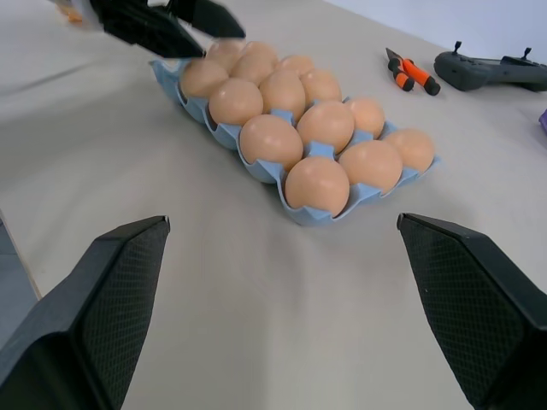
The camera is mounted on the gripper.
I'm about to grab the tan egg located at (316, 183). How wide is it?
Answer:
0.039 meters
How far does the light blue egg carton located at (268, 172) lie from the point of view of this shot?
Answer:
0.218 meters
